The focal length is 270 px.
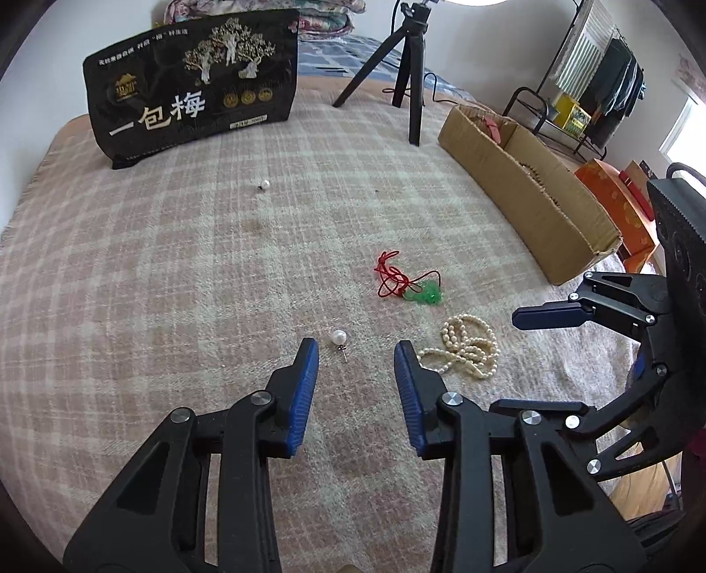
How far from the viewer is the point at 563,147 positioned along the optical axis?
1888 mm

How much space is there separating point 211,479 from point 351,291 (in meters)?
0.147

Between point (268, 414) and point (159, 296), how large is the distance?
12.7 cm

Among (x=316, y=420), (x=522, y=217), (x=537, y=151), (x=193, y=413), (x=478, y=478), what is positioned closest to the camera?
(x=478, y=478)

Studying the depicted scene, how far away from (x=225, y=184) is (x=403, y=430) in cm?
23.2

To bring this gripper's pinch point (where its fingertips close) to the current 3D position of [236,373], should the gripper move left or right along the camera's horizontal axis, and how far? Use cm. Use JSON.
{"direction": "left", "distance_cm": 6.5}

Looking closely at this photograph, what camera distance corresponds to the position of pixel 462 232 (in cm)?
23.7

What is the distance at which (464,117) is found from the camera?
0.874ft

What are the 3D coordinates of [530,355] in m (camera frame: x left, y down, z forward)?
(-0.143, 0.063, 0.181)

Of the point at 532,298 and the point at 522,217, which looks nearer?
the point at 532,298

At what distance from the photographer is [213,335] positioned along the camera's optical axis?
0.470 ft

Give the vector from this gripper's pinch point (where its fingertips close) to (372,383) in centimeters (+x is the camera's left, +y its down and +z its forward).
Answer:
(-1.1, 2.6, 1.9)

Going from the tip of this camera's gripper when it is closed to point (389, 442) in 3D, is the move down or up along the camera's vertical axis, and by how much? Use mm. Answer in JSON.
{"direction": "down", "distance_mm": 58}

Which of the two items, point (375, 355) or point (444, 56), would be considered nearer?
point (375, 355)

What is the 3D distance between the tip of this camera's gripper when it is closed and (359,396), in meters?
0.036

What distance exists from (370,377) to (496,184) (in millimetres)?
249

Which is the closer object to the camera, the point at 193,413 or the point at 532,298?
the point at 193,413

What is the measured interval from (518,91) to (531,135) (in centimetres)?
170.9

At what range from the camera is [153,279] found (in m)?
0.150

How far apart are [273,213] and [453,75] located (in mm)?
1989

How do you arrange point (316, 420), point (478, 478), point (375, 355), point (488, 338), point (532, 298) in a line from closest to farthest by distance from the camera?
point (478, 478), point (316, 420), point (375, 355), point (488, 338), point (532, 298)

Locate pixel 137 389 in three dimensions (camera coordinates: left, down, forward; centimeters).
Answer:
(12.8, 6.6, 11.2)

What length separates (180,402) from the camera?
0.387 feet

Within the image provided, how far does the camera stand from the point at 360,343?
161 millimetres

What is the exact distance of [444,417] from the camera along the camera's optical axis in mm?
73

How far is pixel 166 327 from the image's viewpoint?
137 millimetres

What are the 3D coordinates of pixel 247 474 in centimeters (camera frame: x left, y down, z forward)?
(2.5, 4.6, 4.8)
